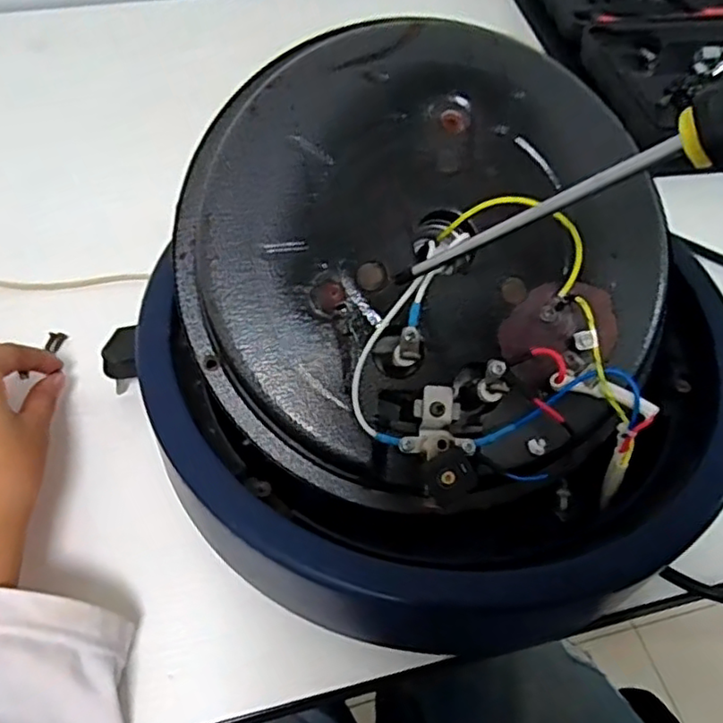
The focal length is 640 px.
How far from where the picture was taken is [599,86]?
0.624m

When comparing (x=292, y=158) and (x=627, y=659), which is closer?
(x=292, y=158)

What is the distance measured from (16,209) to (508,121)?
19.10 inches

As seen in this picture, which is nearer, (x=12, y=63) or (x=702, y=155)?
(x=702, y=155)

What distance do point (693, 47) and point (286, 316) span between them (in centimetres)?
56.4

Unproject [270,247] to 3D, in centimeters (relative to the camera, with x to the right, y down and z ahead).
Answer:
(-4.4, -5.3, 31.1)

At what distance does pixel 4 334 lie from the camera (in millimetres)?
411

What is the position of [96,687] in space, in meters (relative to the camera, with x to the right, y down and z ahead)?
(-0.116, 0.143, 0.260)

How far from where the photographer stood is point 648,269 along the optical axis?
1.119 feet

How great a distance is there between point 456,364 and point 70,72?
55.4 centimetres

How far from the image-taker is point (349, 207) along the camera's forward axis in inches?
12.62

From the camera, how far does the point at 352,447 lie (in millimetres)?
302

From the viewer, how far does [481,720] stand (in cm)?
48.2

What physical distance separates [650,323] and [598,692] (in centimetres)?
33.4

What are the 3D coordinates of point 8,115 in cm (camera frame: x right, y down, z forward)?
(-33.7, -23.1, 62.1)

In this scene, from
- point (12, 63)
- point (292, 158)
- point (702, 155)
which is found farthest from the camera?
point (12, 63)

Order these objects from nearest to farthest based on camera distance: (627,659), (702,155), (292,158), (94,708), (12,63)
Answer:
(702,155), (94,708), (292,158), (12,63), (627,659)

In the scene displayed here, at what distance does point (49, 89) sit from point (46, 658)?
0.575m

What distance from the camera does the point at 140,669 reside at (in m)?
0.293

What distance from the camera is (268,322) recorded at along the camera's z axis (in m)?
0.305

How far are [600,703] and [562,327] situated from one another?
34.5 centimetres

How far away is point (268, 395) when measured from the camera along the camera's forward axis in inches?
11.89

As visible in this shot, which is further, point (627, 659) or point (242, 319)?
point (627, 659)
